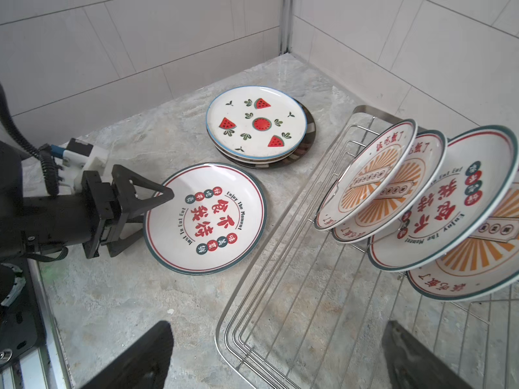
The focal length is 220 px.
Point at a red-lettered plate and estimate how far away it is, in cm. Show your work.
Pixel: (207, 219)
Edges: (177, 270), (237, 168)
Size in the image = √((237 − 177)² + (270 − 168)²) = 118 px
Actual size ≈ 19.2 cm
Depth = focal length × actual size / size in the image = 220 × 19.2 / 118 = 35.8 cm
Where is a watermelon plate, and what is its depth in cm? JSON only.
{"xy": [256, 123], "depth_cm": 45.9}
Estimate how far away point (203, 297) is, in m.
0.32
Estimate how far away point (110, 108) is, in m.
0.52
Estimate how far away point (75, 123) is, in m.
0.50
